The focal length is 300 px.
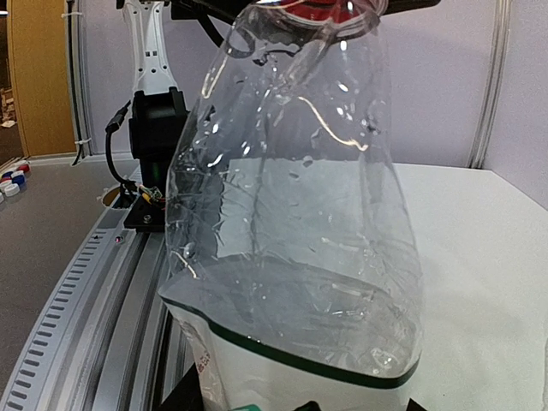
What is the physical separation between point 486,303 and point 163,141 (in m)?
0.421

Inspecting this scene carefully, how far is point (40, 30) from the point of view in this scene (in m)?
0.827

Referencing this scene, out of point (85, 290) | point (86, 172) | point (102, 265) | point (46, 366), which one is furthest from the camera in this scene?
point (86, 172)

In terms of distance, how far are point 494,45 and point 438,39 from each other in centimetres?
18.5

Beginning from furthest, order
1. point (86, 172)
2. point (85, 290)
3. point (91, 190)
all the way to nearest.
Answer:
point (86, 172) > point (91, 190) > point (85, 290)

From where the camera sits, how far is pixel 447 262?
311 mm

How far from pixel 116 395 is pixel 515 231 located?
1.804 ft

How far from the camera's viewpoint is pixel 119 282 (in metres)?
0.271

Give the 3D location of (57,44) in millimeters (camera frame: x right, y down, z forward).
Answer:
(-868, -669, 875)

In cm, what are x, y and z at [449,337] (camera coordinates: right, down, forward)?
(16.7, 12.2, 21.8)

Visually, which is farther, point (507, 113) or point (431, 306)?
point (507, 113)

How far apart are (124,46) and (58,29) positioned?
0.784 meters

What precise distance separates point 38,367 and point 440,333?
0.360 m

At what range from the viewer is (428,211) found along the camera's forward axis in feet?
1.374

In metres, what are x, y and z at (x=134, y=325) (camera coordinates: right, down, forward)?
(-0.118, 0.106, 0.228)

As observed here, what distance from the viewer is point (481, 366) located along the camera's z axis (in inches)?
7.22

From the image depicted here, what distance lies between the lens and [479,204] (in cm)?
43.5

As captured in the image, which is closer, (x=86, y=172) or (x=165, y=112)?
(x=165, y=112)

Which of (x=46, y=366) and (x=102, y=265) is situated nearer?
(x=46, y=366)

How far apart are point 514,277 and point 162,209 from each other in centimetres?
46.5

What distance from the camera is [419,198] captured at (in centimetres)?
45.5

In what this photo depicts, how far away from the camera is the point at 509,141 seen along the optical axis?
1.829 ft

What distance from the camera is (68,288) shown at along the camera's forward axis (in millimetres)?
254
